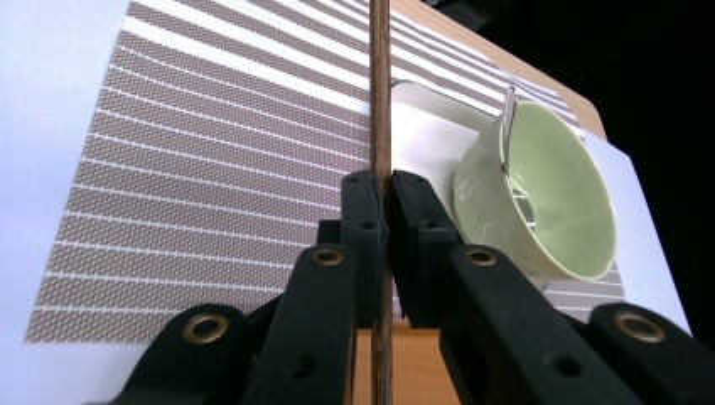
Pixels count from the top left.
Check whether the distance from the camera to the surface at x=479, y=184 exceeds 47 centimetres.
no

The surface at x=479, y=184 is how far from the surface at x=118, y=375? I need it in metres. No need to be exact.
0.20 metres

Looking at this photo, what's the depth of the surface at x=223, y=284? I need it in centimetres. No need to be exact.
17 centimetres

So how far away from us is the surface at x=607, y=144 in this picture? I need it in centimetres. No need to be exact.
47 centimetres

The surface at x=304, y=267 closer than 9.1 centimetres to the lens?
yes

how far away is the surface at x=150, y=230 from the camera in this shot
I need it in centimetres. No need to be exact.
16 centimetres

